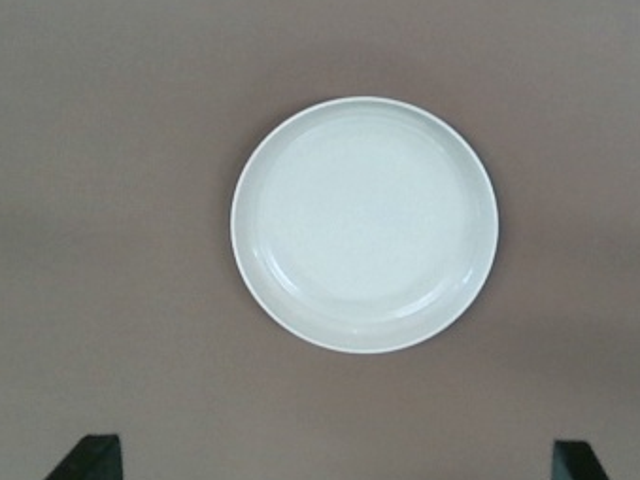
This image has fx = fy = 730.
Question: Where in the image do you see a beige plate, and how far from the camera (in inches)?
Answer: column 365, row 223, 22.1 inches

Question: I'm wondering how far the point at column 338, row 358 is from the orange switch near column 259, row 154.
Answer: I don't see the orange switch anywhere in the frame.

